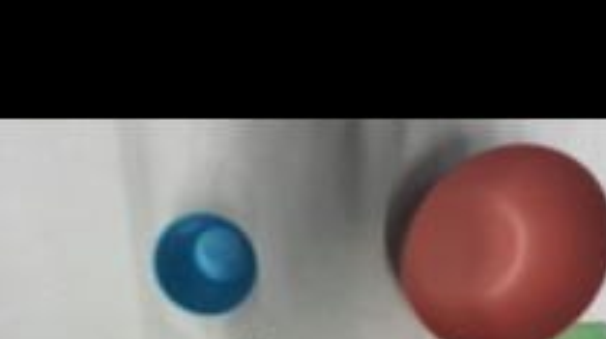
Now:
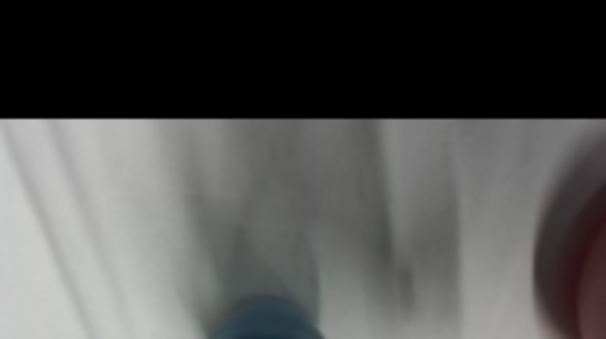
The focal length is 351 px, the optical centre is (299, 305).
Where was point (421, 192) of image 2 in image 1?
[324, 177]
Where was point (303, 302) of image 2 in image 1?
[248, 231]
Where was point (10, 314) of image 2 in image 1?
[68, 207]
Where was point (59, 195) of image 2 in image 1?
[117, 141]
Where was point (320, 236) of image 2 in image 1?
[264, 192]
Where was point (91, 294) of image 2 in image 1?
[122, 203]
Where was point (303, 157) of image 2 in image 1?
[259, 145]
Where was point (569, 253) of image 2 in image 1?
[406, 228]
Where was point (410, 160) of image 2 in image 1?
[319, 157]
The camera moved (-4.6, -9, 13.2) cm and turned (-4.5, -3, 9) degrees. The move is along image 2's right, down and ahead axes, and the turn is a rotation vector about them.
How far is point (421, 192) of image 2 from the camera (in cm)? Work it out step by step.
Same point in image 1: (324, 177)
Lens distortion: small
Without the rotation = (324, 177) rotated by (4.5, 3, -9) degrees = (320, 140)
Parallax in x = 320 − 421 = -101 px
Pixels from centre = 320 − 299 = 21 px
Depth = (focal length × move right − pixels from centre × move ahead) ÷ parallax = (351 × (-4.6) − 21 × 13.2) ÷ (-101) = (-1614.6 − 277.2) ÷ (-101) = -1891.8 ÷ (-101) = 18.7 cm
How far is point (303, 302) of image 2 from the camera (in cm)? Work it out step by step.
Same point in image 1: (248, 231)
Lens distortion: small
Without the rotation = (248, 231) rotated by (4.5, 3, -9) degrees = (253, 210)
Parallax in y = 210 − 302 = -92 px
Pixels from centre = 210 − 305 = -95 px
Depth = (focal length × move down − pixels from centre × move ahead) ÷ parallax = (351 × (-9) − (-95) × 13.2) ÷ (-92) = (-3159 − (-1254)) ÷ (-92) = -1905 ÷ (-92) = 20.7 cm
